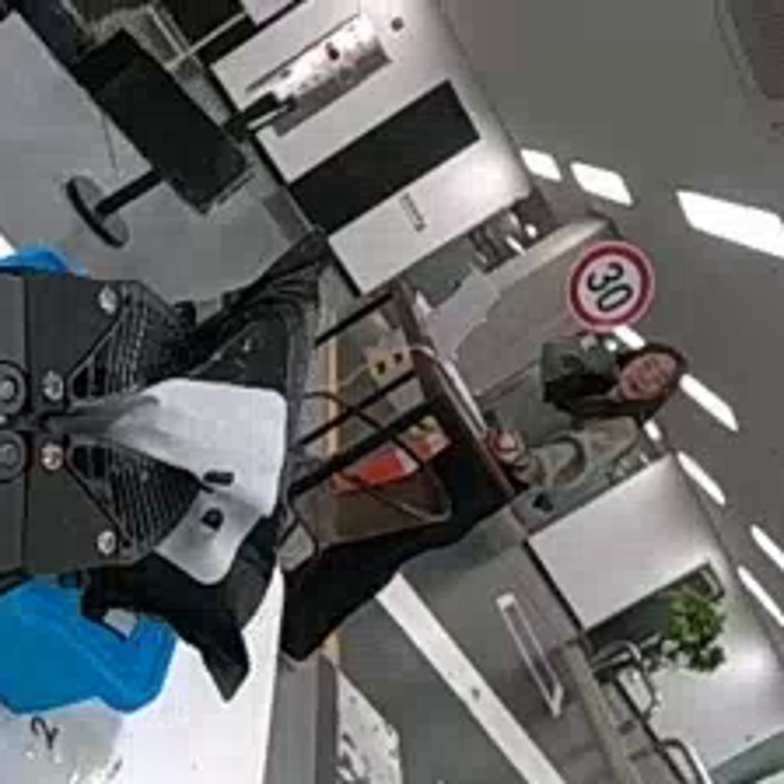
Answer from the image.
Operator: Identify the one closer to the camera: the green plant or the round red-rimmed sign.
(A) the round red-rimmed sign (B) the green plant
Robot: (A)
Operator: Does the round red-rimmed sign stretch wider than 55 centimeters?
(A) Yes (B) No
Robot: (B)
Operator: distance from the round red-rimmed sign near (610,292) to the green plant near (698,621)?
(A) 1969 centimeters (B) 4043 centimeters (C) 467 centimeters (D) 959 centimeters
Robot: (C)
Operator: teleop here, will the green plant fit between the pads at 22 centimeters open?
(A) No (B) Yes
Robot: (A)
